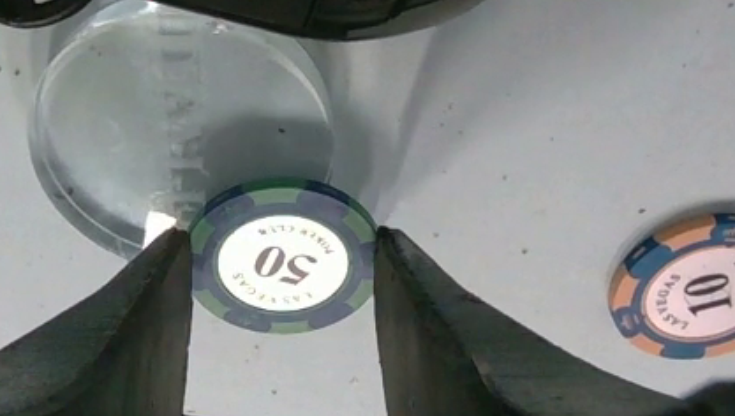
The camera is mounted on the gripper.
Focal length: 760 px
Of the spot at column 406, row 263 and the spot at column 203, row 274, which has the smaller depth?
spot at column 406, row 263
Of the spot at column 623, row 325 and the spot at column 138, row 277, which has the smaller depth?
spot at column 138, row 277
Of the spot at column 464, row 275 and the spot at column 133, row 71, which has the smaller depth?
spot at column 133, row 71
What's the camera's distance to the spot at column 561, row 228 (mm)? Leave out the unit.
165
Distance from the spot at column 406, row 263 to the spot at column 464, row 275 (mm)? Leave out the unit.
52
